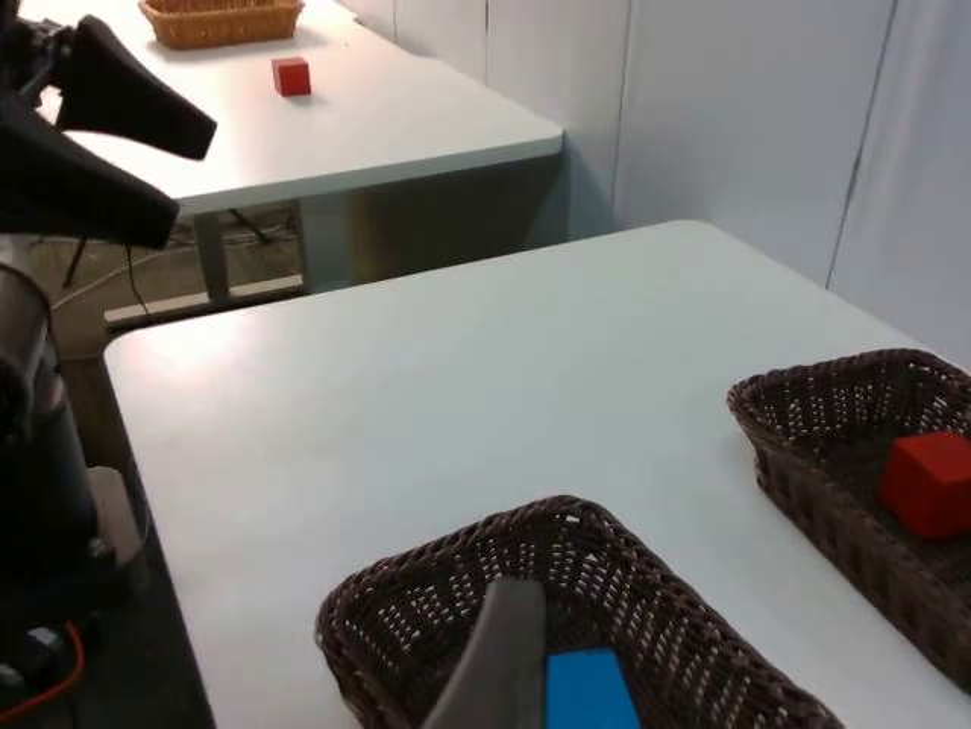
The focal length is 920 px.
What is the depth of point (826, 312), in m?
0.922
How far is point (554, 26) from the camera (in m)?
1.296
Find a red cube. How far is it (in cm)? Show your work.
Location: (926, 486)
Edge pixels: (925, 435), (925, 538)
Span in pixels = 538 - 435 = 103 px
Real span ≈ 6.9 cm
Distance = focal length · real span / span in pixels = 920 · 6.9 / 103 = 61.6 cm
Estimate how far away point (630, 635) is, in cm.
53.8
